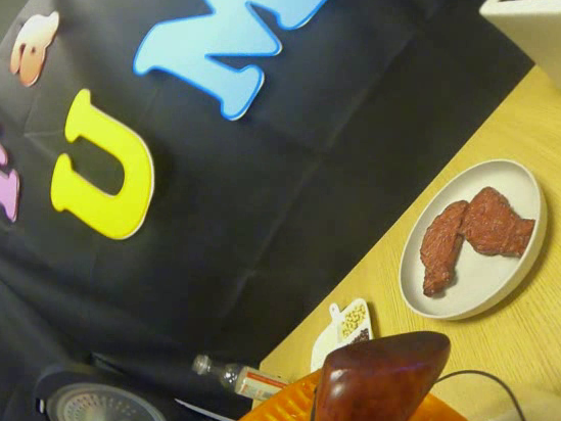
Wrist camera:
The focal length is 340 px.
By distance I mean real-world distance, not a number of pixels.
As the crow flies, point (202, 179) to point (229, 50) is 282 millimeters.
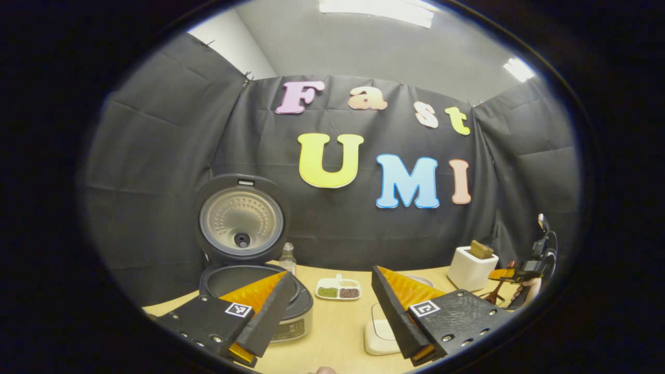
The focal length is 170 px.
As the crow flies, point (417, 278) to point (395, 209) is 416 millimeters.
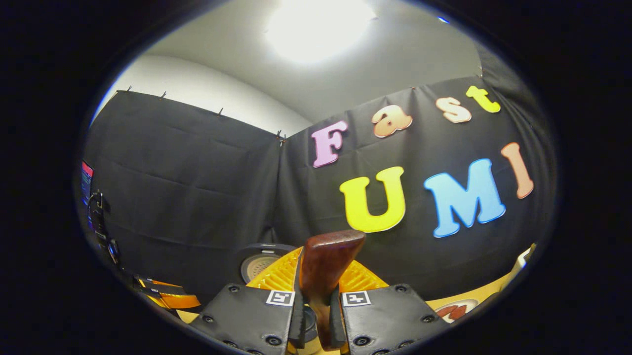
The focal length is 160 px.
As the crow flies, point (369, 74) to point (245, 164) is 1746 millimeters.
